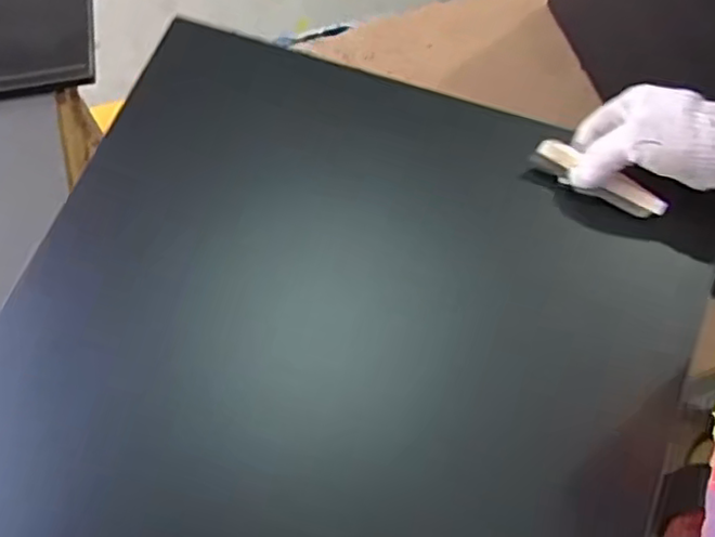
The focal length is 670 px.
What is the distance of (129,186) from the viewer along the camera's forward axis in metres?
0.62

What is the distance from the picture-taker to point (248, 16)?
211.3 centimetres

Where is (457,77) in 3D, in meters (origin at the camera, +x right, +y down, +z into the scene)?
(0.236, -0.450, 1.566)

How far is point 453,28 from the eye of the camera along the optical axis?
5.265 ft

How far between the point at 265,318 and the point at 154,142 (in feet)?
0.74

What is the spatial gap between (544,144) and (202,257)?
14.11 inches

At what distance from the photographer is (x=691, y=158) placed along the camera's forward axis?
45.8cm

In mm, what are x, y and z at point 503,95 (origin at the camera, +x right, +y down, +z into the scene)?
(339, -402, 1548)

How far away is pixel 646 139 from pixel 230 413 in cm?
50.7

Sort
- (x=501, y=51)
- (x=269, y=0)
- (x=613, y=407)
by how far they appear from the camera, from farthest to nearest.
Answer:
1. (x=269, y=0)
2. (x=501, y=51)
3. (x=613, y=407)

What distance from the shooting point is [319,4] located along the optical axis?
2.19 metres

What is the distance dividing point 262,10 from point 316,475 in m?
1.73

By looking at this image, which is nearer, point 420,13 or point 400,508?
point 400,508

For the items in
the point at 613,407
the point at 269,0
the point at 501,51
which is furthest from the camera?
the point at 269,0

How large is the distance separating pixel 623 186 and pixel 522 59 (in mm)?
1144

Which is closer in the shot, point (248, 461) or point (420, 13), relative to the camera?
point (248, 461)

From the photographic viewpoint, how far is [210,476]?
72.9cm

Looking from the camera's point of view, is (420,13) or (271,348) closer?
(271,348)

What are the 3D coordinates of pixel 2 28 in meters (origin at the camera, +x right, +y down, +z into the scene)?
(-0.382, -0.258, 0.716)

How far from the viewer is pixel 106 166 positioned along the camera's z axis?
0.61 metres

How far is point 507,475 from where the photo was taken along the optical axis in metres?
0.77

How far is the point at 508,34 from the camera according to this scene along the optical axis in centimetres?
159.1

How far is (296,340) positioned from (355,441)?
139 mm
